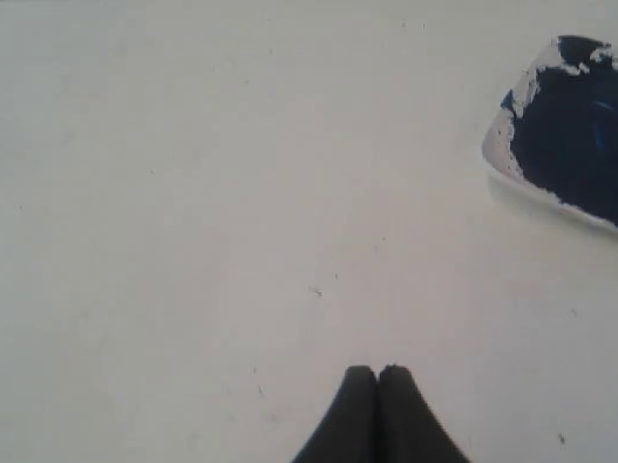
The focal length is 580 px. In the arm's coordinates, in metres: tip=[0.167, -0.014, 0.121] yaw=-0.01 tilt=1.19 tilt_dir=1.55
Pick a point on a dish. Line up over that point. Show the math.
Dish: pixel (502, 150)
Where the gripper would land: below the picture
Error right in the picture ≈ 0.093 m
Error up in the picture ≈ 0.278 m
Picture right, in the arm's axes = (cos(yaw), sin(yaw)) = (cos(-0.01), sin(-0.01)) = (1.000, -0.010)
Picture up, in the arm's axes = (-sin(yaw), cos(yaw)) = (0.010, 1.000)
Move = error right × picture right + error up × picture up = 0.093 × (1.000, -0.010) + 0.278 × (0.010, 1.000) = (0.096, 0.277) m
Target = tip + move = (0.167, -0.014) + (0.096, 0.277) = (0.263, 0.263) m
Distance to move = √(0.096² + 0.277²) = 0.293 m
Already lined up (within 0.02 m)? 0.293 ≥ 0.02, so no
